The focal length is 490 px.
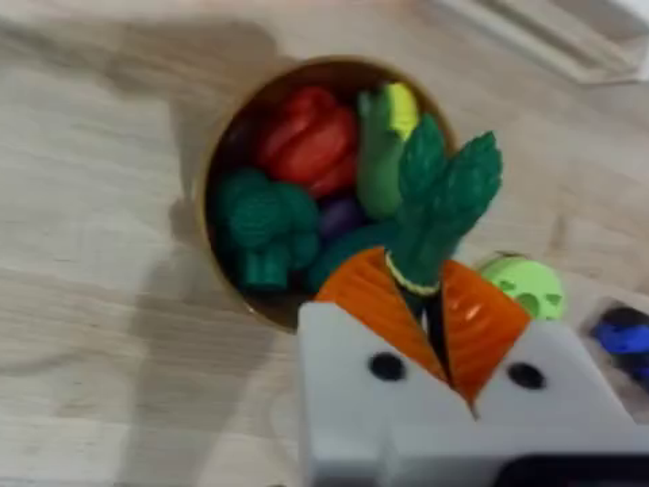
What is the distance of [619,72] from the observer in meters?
0.373

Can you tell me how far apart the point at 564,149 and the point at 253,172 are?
0.284 meters

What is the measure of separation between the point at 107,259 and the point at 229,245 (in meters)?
0.099

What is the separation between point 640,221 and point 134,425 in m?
0.455

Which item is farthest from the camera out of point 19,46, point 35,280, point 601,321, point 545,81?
point 601,321

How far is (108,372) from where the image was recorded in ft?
1.012

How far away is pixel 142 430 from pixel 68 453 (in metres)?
0.048

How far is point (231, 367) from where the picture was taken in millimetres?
341

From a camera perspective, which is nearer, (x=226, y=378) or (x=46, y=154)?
(x=46, y=154)

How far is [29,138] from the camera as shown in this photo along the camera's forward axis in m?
0.265

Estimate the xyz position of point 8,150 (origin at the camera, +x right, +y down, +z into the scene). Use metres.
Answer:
(-0.176, -0.052, 0.262)

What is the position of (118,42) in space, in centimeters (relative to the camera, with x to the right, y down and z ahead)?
(-11.8, -11.5, 27.4)

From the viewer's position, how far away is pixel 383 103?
0.793ft

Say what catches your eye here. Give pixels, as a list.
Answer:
- vegetable [438, 204]

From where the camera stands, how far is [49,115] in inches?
10.49

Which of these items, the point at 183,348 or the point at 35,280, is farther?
the point at 183,348

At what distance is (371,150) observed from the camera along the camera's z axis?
25.7 cm

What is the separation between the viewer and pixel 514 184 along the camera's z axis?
402mm
